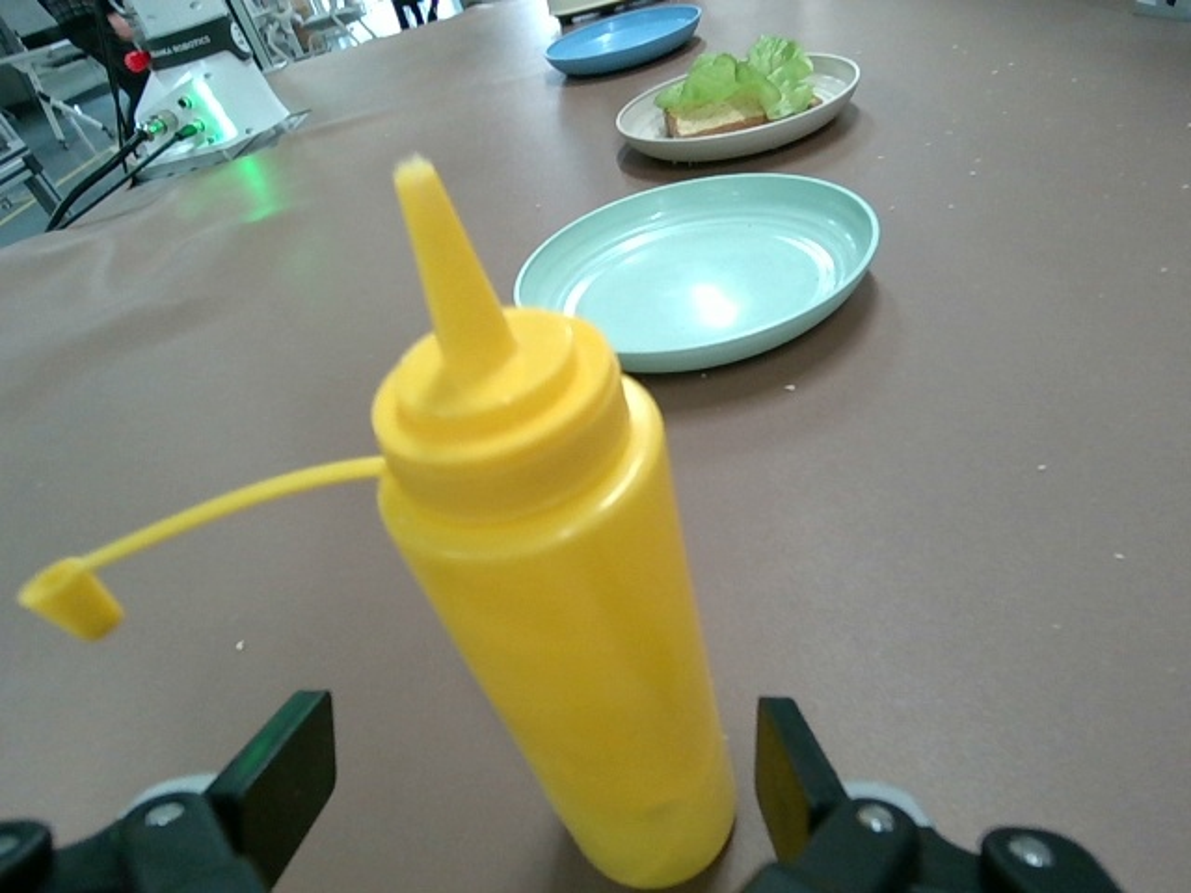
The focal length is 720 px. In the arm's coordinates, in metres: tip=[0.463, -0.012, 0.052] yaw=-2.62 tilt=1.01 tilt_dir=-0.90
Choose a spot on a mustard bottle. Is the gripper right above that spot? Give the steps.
Mustard bottle: at (551, 614)
Spot straight below the gripper: (552, 711)
Gap right in the picture ≈ 0.019 m
Gap up in the picture ≈ -0.021 m (measured in the arm's xy plane; from this camera angle, the point appears above the landing spot)
Picture right, in the arm's axes = (cos(yaw), sin(yaw)) = (cos(-2.62), sin(-2.62)) = (-0.867, -0.498)
Picture up, in the arm's axes = (-sin(yaw), cos(yaw)) = (0.498, -0.867)
Move = gap right × picture right + gap up × picture up = 0.019 × (-0.867, -0.498) + (-0.021) × (0.498, -0.867) = (-0.027, 0.009) m
Target = tip + move = (0.463, -0.012) + (-0.027, 0.009) = (0.436, -0.003) m
Length of the move = √((-0.027)² + 0.009²) = 0.028 m
Lined up (within 0.02 m)? 0.028 ≥ 0.02, so no
